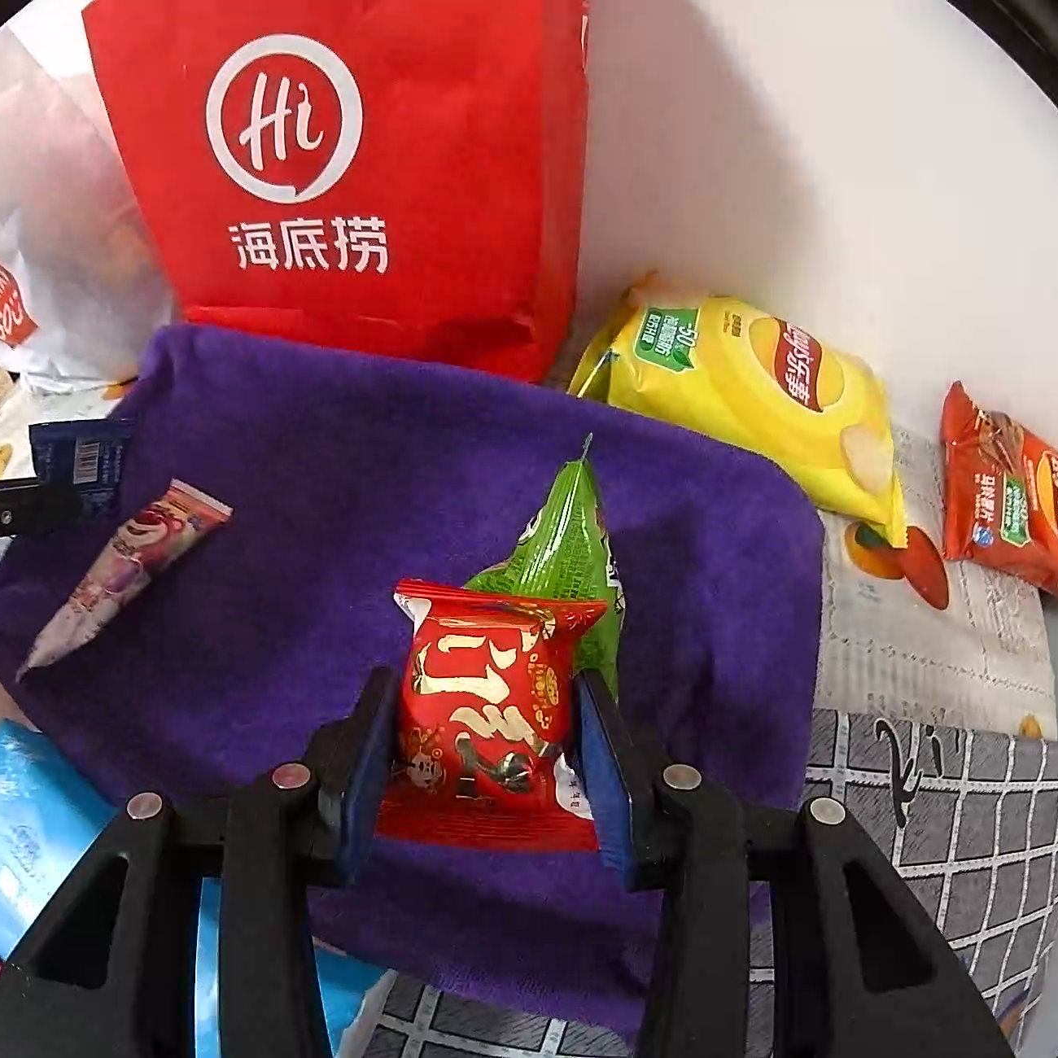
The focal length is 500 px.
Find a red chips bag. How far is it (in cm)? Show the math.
Pixel: (487, 718)
Edge pixels: (400, 710), (575, 724)
Span in the image = sqrt((575 - 400)^2 + (724 - 710)^2) = 176 px
Actual span ≈ 3.8 cm
Distance from the camera = focal length * actual span / span in the image = 500 * 3.8 / 176 = 10.8 cm
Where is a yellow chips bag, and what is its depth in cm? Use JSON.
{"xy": [723, 369], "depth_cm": 20.2}
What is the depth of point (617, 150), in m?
0.194
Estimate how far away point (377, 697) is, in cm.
10.1
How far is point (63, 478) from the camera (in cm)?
14.9
